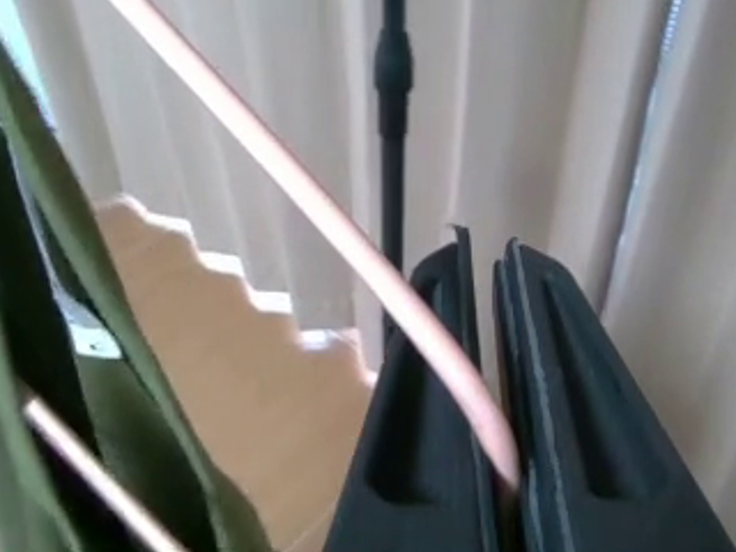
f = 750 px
- Is pixel 146,267 in excess of 0.8 metres from the lens? Return JSON.
- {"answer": true}
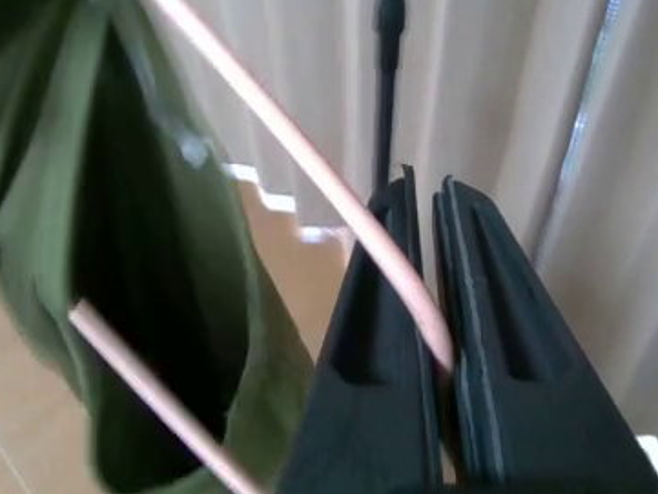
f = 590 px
- Is pixel 279,257 in excess of 2.6 metres from the lens? Return JSON.
- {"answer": false}
